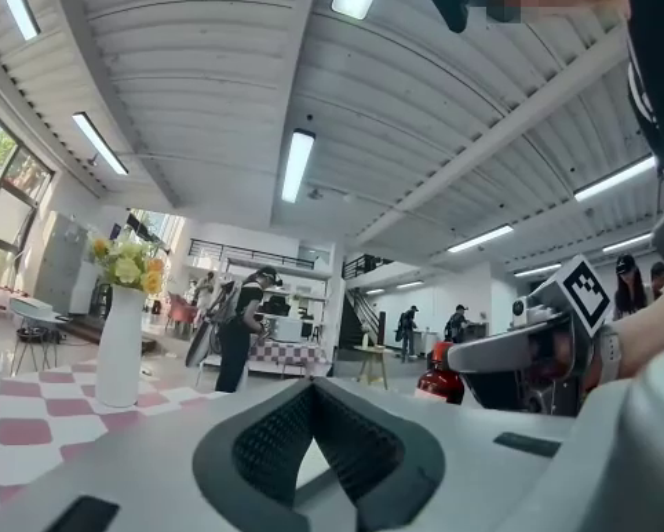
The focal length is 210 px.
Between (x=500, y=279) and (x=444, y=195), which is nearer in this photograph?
(x=444, y=195)

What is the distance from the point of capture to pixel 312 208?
3668mm

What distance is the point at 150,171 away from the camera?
2.35 m

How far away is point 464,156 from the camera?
1.95 meters

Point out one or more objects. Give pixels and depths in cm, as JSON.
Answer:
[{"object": "bottle", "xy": [436, 376], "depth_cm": 17.3}]

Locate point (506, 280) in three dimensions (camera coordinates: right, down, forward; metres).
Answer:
(4.660, 0.365, 4.698)

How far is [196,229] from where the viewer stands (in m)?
4.78

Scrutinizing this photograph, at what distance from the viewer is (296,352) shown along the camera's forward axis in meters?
1.94

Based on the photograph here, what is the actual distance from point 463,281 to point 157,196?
294.03 inches

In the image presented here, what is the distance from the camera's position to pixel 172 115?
1653mm

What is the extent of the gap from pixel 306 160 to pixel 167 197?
293.3cm

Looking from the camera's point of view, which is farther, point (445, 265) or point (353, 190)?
point (445, 265)

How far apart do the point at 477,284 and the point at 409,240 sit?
233.0 cm

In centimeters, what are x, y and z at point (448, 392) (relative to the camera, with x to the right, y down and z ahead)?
(11.1, 11.7, 16.4)

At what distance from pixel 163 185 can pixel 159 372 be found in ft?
9.86

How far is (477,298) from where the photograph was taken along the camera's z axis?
4.75 metres

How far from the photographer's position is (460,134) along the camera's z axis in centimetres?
178.5

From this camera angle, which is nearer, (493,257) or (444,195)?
(444,195)
